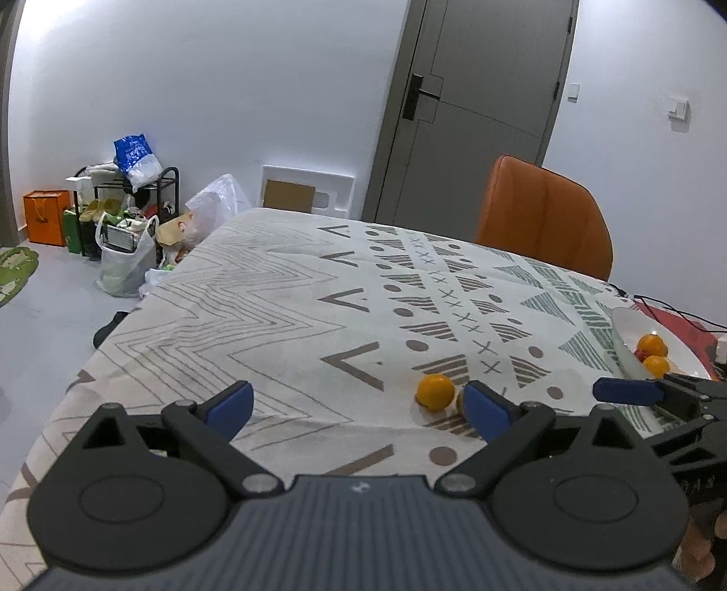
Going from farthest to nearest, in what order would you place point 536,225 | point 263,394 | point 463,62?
point 463,62
point 536,225
point 263,394

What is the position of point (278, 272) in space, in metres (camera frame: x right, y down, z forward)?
(-0.081, -0.031, 0.325)

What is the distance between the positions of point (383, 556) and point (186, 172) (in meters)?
1.880

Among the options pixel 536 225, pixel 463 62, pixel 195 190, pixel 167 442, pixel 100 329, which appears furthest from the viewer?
pixel 195 190

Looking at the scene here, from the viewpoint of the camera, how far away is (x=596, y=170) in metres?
1.129

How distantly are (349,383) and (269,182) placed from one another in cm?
152.2

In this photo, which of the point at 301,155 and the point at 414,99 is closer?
the point at 414,99

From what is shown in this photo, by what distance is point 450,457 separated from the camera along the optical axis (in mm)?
187

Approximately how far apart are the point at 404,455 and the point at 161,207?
5.778 ft

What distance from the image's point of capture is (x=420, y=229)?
1741mm

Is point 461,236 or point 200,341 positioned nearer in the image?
point 200,341

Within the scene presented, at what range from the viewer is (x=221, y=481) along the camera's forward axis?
0.200 feet

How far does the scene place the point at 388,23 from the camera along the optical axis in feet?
3.841

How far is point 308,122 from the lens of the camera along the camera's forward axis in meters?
1.438

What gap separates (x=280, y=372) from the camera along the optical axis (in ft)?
0.707

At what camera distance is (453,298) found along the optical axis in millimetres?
352

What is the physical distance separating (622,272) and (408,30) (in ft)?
4.604

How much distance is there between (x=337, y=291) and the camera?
1.039 feet

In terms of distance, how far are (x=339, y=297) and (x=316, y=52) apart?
1.509 metres

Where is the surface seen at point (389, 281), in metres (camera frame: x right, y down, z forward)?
(0.031, -0.024, 0.355)

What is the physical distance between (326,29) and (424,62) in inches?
19.15

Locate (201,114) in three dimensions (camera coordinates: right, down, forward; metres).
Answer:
(-0.797, -0.947, 1.362)

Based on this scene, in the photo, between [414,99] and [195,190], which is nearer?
[414,99]
